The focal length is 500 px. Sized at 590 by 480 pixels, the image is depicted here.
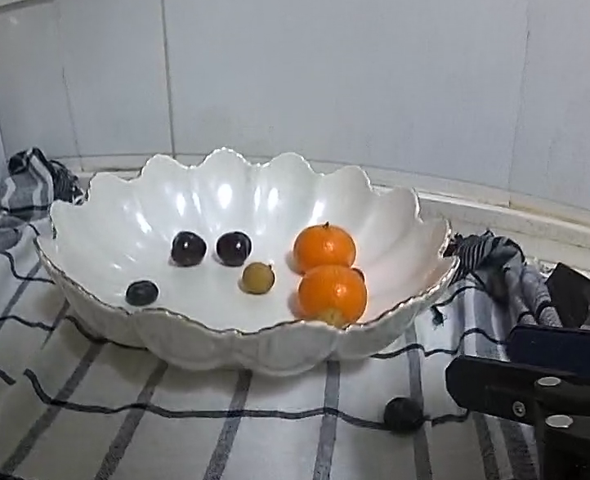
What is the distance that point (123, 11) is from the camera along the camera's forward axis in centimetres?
43.4

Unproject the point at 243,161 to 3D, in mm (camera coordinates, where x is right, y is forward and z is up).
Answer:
(-45, 467, 74)

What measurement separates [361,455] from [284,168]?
292 mm

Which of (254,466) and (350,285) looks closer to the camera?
(254,466)

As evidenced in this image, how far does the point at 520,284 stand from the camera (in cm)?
35.0

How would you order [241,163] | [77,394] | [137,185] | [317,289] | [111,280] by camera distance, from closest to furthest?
[77,394] < [317,289] < [111,280] < [137,185] < [241,163]

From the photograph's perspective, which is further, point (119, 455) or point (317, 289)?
point (317, 289)

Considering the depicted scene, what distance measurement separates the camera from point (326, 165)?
494 mm

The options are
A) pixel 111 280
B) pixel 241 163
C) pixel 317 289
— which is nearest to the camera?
pixel 317 289

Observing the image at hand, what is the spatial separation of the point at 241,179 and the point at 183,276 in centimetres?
12.6

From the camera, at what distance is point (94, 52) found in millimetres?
452

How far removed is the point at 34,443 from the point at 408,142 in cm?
40.8

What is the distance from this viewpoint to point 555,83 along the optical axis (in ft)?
1.418

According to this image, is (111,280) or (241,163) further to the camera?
(241,163)

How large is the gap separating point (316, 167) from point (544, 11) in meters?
0.286

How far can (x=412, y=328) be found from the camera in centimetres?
33.9

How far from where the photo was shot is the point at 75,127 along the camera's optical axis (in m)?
0.487

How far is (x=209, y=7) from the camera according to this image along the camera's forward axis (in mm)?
432

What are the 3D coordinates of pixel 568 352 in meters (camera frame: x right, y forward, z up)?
(0.107, 0.171, -0.035)

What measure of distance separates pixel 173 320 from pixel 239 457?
7.8 cm

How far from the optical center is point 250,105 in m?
0.472

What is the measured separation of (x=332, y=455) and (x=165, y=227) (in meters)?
0.250

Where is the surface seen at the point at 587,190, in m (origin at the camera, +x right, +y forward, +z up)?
(0.312, 0.472, 0.072)
